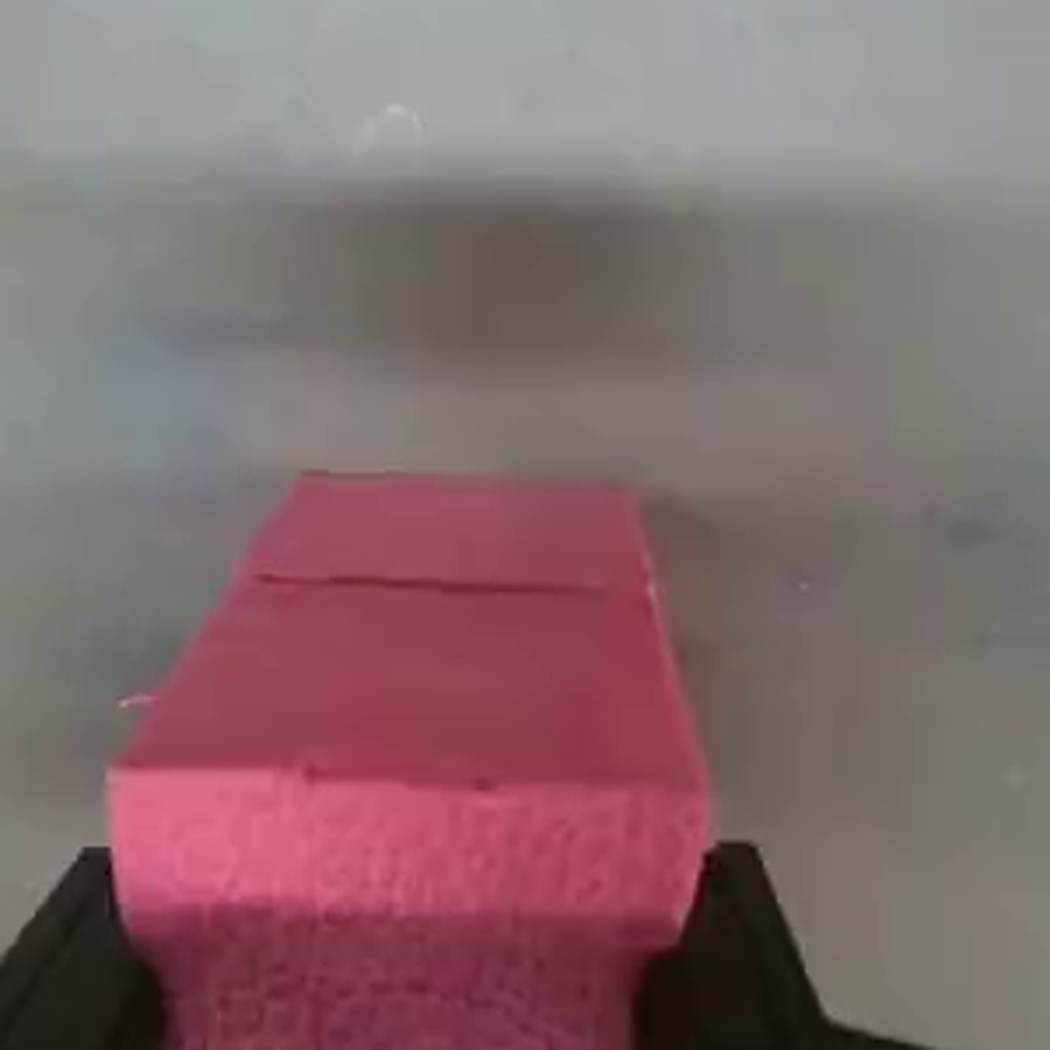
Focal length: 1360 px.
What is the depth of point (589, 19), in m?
0.231
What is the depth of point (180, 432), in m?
0.248
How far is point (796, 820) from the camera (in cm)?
26.6
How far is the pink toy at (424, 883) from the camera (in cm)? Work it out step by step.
True span: about 5.2 cm
Endpoints: (117, 874), (691, 892)
Apparent span = sqrt((691 - 117)^2 + (892 - 874)^2) = 574 px
Depth = focal length * true span / apparent span = 1360 * 5.2 / 574 = 12.3 cm
